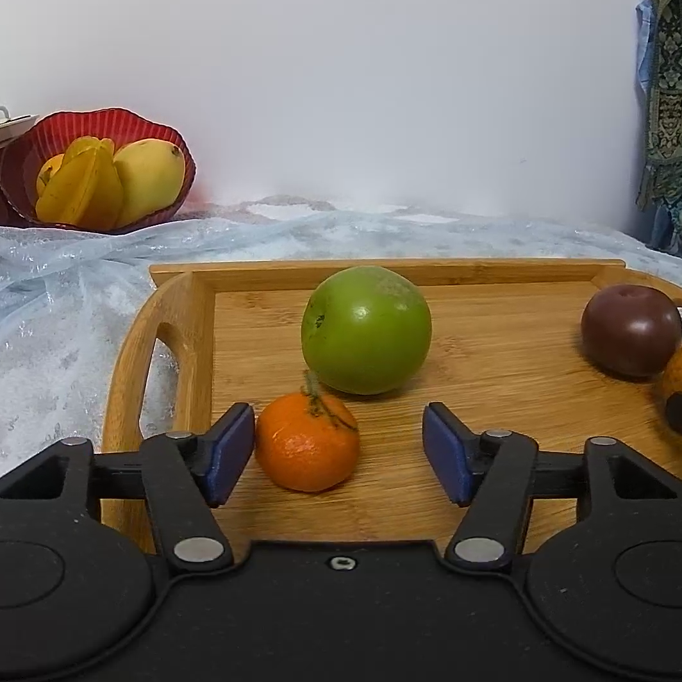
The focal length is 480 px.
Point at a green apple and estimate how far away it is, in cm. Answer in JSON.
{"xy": [367, 327], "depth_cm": 19.5}
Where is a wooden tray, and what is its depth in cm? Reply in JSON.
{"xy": [506, 361], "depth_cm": 25.9}
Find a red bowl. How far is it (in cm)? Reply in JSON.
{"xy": [54, 133], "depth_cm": 46.6}
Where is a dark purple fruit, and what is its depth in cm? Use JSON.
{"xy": [631, 327], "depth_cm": 23.2}
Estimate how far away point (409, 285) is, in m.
0.218
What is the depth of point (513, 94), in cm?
62.8
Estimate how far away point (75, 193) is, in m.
0.376
